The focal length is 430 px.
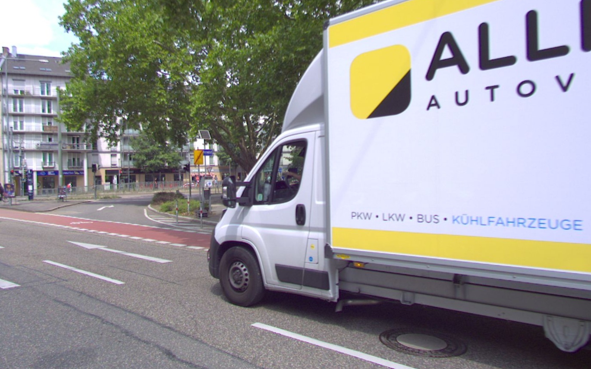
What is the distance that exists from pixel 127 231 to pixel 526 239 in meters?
12.7

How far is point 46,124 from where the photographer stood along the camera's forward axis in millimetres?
65391

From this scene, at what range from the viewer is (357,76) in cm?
422

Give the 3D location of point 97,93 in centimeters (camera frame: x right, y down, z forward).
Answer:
(-1375, -615, 2858)

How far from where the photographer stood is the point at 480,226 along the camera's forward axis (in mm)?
3366

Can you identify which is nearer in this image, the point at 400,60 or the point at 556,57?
the point at 556,57

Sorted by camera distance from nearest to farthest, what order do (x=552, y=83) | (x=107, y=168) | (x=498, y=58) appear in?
(x=552, y=83), (x=498, y=58), (x=107, y=168)

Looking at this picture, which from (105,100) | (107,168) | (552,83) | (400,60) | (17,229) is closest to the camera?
(552,83)

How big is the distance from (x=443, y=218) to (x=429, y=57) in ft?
4.14

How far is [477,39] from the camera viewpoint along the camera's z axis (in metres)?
3.37

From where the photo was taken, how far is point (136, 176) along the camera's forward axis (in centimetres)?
7559

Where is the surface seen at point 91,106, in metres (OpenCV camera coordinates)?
(-13.77, -5.10, 27.81)

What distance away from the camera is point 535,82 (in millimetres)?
3135

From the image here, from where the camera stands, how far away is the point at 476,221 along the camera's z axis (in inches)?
132

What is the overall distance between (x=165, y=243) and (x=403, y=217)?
8.12m

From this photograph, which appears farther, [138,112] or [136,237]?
[138,112]

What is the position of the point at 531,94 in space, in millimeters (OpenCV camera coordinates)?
(1635, -618, 3168)

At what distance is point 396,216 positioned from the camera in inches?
155

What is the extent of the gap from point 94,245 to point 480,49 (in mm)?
9866

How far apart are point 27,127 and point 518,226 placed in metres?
75.3

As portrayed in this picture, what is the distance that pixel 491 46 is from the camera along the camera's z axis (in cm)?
332

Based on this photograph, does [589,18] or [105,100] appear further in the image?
[105,100]

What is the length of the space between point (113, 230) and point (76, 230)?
1.31 meters
